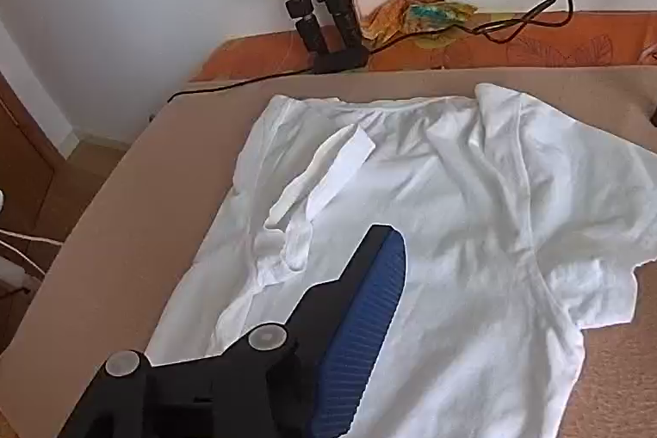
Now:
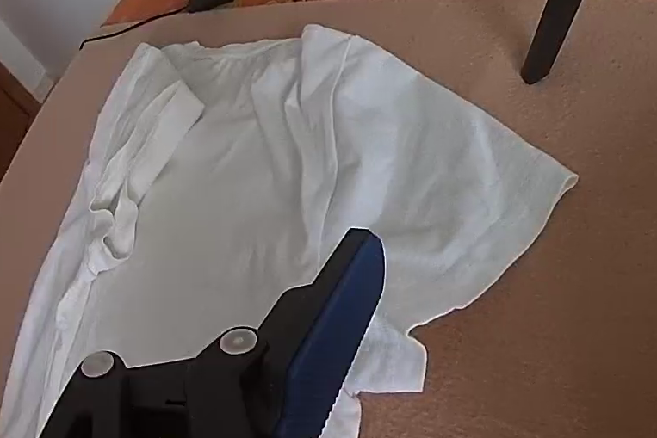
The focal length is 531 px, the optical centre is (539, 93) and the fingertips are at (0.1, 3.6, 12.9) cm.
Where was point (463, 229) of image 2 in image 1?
[641, 215]
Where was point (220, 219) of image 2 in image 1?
[414, 232]
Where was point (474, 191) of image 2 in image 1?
[643, 192]
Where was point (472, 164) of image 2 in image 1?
[637, 176]
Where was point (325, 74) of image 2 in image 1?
[506, 119]
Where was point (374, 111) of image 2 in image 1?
[551, 145]
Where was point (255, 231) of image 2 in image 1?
[457, 237]
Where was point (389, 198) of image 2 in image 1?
[575, 203]
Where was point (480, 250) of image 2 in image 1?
[654, 228]
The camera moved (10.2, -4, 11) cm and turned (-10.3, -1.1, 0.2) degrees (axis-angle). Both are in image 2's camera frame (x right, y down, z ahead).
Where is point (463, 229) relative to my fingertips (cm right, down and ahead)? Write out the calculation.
Same point in image 1: (641, 215)
Lens distortion: small
Without the rotation = (641, 215) rotated by (10.3, 1.1, -0.2) degrees = (649, 117)
Disparity in x = 649 − 463 = 186 px
Pixels from centre = 649 − 539 = 110 px
Depth = (focal length × move right − pixels from centre × move ahead) ÷ disparity = (531 × 10.2 − 110 × 11) ÷ 186 = (5416.2 − 1210) ÷ 186 = 4206.2 ÷ 186 = 22.6 cm
Right of the camera = (x − centre x) × depth ÷ focal length = (463 − 539) × 22.6 ÷ 531 = -3.2 cm
Down from the camera = (y − centre y) × depth ÷ focal length = (229 − 93) × 22.6 ÷ 531 = 5.8 cm
Offset = (right, down, depth) − fingertips = (-3.2, 5.8, 22.6) − (0.1, 3.6, 12.9) = (-3.3, 2.2, 9.7) cm
Between the fingers? no
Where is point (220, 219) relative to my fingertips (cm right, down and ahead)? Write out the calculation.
Same point in image 1: (414, 232)
Lens distortion: too large to triangulate
Depth ≈ 25.6 cm
Right of the camera ≈ -18.2 cm
Down from the camera ≈ 7.2 cm
Offset = (right, down, depth) − fingertips = (-18.2, 7.2, 25.6) − (0.1, 3.6, 12.9) = (-18.3, 3.6, 12.7) cm
Between the fingers? no
